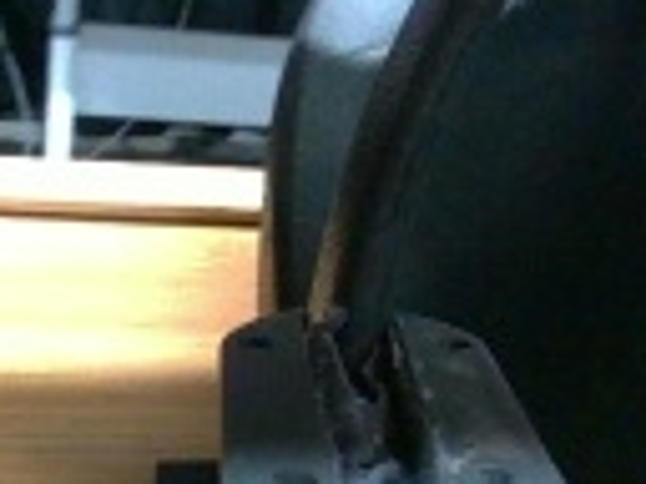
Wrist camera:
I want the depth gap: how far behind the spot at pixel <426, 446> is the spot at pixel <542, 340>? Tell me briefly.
The gap is 99 mm.

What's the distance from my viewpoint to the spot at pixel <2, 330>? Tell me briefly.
I'd estimate 194 mm.

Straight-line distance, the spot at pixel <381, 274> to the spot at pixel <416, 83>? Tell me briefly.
About 23 mm apart.

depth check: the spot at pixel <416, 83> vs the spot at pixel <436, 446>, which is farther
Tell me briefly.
Looks like the spot at pixel <416, 83>.

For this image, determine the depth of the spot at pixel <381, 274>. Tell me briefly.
Roughly 132 mm.

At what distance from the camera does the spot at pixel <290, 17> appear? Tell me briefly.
It's 2186 mm away.

